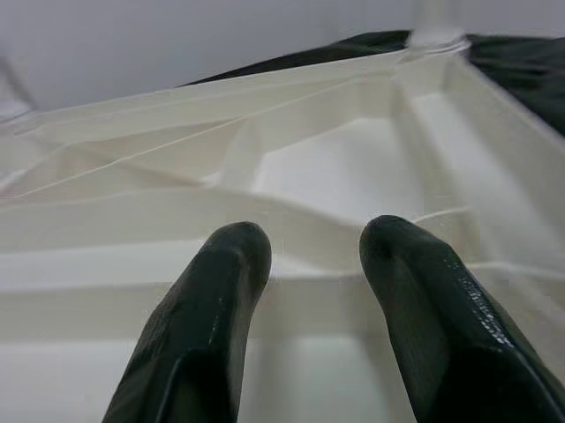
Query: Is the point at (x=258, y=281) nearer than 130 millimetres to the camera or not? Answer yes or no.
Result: yes
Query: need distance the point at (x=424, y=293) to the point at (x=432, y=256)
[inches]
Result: ~0.3 inches
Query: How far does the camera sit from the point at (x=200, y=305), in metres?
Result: Roughly 0.061 metres from the viewpoint.
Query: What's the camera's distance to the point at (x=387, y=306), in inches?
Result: Looks like 3.3 inches.
